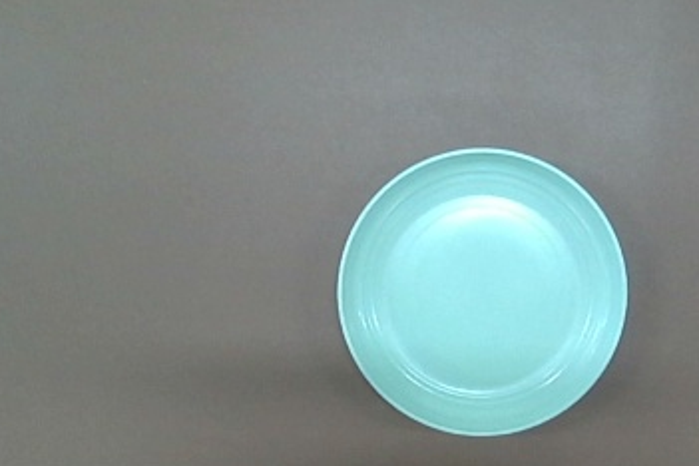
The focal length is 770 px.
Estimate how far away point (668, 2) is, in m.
0.519
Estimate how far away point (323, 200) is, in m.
0.541
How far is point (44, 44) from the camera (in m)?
0.524
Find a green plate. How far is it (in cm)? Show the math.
Position in the image: (482, 275)
Edges: (339, 292), (626, 292)
Size in the image = 626 - 339 = 287 px
Real size ≈ 19.6 cm
Depth = focal length × real size / size in the image = 770 × 19.6 / 287 = 52.6 cm
